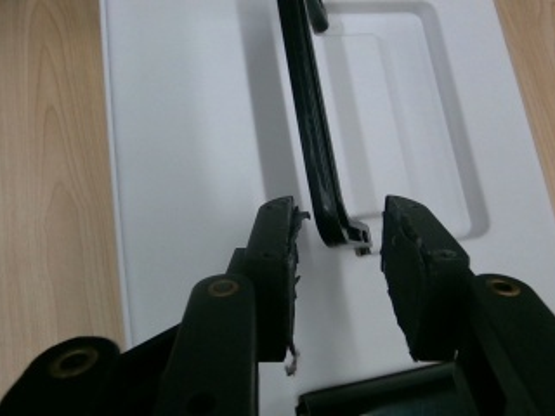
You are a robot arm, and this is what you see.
Operator: The black handle near x=316, y=137 or the spot at pixel x=451, y=288: which one is nearer the camera? Answer in a sentence.
Robot: For the black handle near x=316, y=137 versus the spot at pixel x=451, y=288, closer to the camera is the spot at pixel x=451, y=288.
Operator: So how far is the spot at pixel x=451, y=288 from the black handle near x=316, y=137 in cm? Answer in a sentence.
Robot: Between the spot at pixel x=451, y=288 and the black handle near x=316, y=137, the distance is 8.0 centimetres.
Operator: In this photo, does the spot at pixel x=425, y=39 lie less than 8 centimetres from the point the shot was taken from? True or false?
Robot: false
